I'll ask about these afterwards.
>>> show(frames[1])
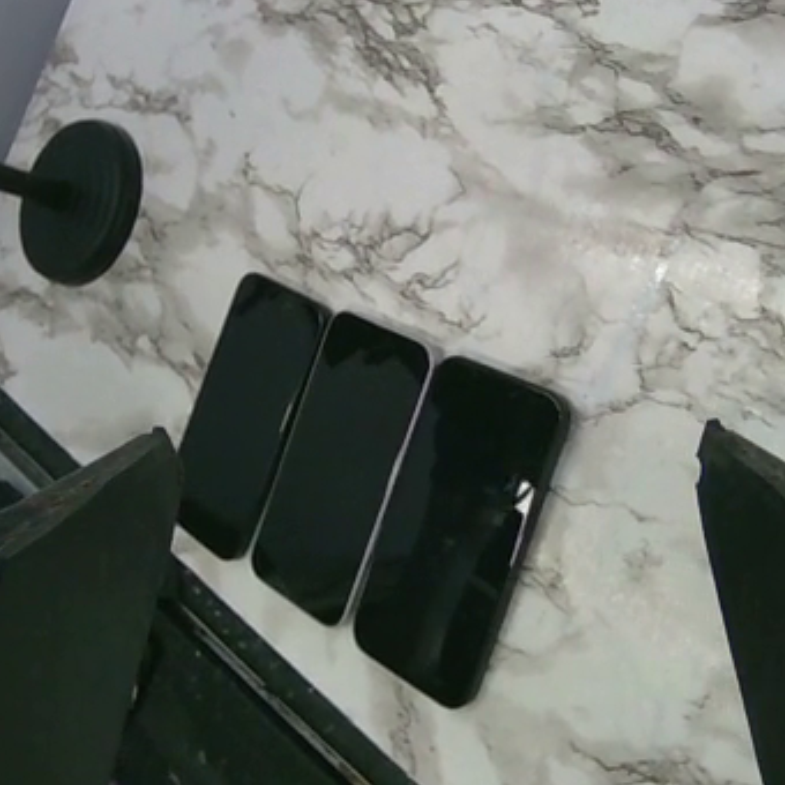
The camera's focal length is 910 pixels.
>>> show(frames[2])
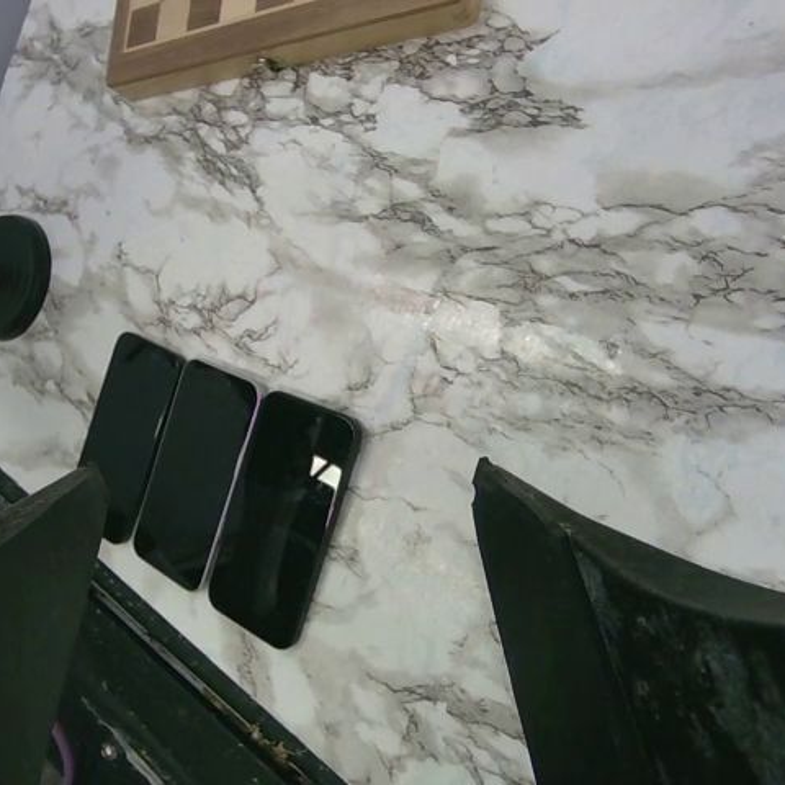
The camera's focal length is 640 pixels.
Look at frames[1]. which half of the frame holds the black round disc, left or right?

left

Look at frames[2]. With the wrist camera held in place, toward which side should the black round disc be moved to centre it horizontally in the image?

right

